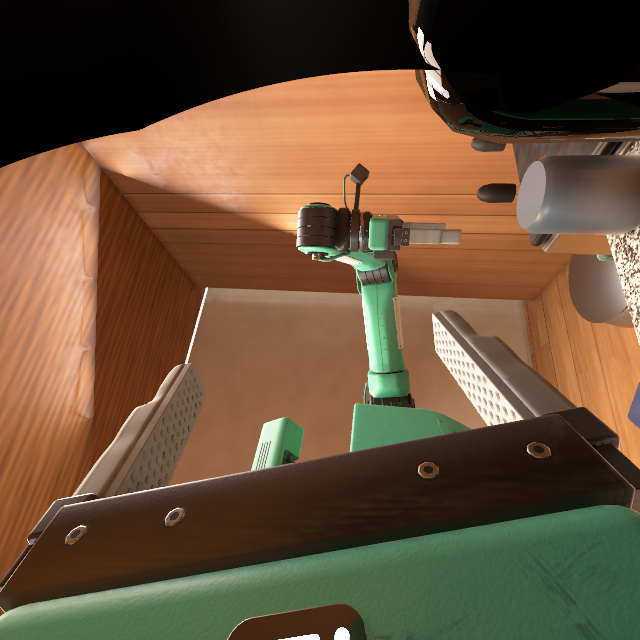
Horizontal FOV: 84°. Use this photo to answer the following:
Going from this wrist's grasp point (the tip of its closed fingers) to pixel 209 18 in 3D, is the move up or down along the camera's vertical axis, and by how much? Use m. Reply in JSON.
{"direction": "up", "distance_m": 0.034}

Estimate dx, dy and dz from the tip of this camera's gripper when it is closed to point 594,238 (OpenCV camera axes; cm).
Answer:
(54.6, -17.8, 53.2)

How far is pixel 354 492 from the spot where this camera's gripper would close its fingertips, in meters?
0.100

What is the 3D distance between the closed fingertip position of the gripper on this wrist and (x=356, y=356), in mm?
2819

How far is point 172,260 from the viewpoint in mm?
2769

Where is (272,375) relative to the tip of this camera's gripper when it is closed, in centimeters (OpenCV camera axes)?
(-39.7, 45.0, 279.0)

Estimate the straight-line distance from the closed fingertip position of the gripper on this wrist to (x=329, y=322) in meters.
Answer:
2.950

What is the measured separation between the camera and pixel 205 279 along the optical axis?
119.89 inches

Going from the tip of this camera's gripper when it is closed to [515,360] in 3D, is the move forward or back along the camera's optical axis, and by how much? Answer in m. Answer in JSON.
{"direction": "back", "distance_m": 0.051}

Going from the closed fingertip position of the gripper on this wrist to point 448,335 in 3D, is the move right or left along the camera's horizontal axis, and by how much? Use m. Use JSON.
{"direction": "right", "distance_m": 0.053}

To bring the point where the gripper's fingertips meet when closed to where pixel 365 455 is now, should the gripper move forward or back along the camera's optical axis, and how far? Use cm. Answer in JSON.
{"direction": "back", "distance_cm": 9.0}

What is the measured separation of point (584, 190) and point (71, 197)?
216.9 cm

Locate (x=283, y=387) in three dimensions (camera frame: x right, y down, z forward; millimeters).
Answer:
(-301, 557, 2899)

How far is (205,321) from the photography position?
10.646ft

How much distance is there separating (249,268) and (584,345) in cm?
233.7

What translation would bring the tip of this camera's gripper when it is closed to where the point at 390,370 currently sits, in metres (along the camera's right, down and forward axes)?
(0.186, 0.114, 0.750)

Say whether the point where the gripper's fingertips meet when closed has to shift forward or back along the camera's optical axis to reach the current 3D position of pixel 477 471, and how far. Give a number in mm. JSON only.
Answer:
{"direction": "back", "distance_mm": 99}

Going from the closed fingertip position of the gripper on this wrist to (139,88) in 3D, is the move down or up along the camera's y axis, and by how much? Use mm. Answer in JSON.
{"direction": "up", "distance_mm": 28}

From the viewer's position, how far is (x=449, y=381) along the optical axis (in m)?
2.784

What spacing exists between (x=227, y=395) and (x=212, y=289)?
107.0cm
